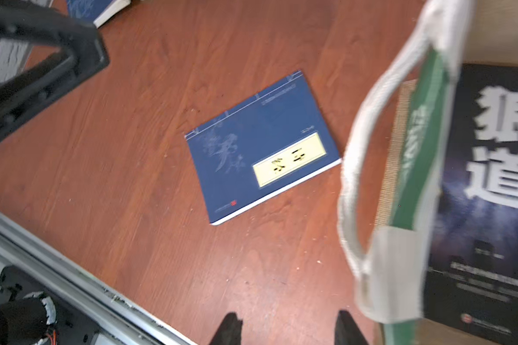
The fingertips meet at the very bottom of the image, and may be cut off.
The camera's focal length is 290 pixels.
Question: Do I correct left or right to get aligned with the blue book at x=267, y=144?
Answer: Left

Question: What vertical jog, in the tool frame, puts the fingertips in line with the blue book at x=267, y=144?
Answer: Down 6.4 centimeters

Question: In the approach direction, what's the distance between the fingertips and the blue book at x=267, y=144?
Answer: 29.9 centimeters

